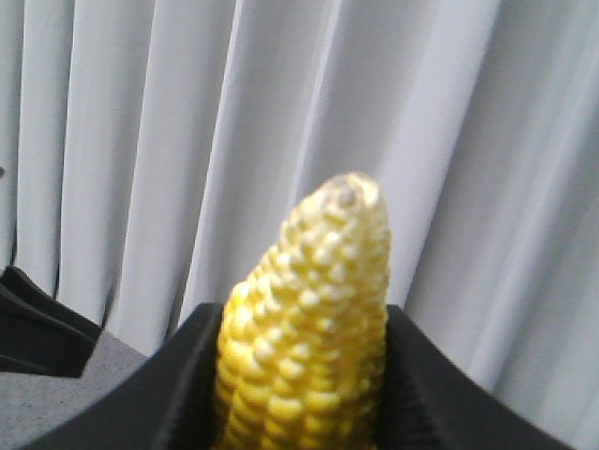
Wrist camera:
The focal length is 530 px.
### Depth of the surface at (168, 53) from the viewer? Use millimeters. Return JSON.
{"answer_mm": 663}

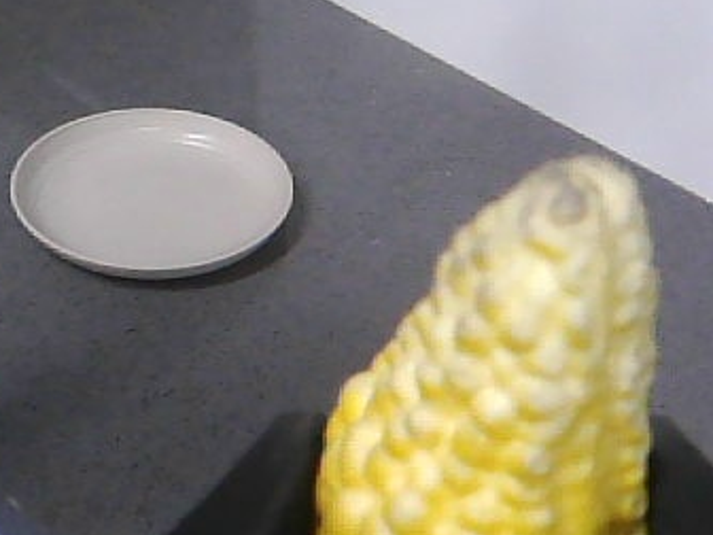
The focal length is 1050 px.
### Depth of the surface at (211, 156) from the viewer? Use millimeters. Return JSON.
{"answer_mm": 877}

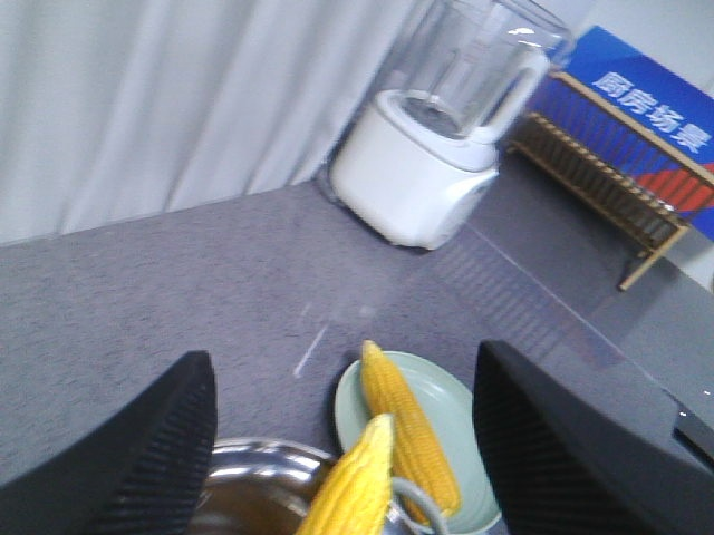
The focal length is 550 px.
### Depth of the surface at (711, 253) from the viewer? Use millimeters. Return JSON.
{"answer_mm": 1301}

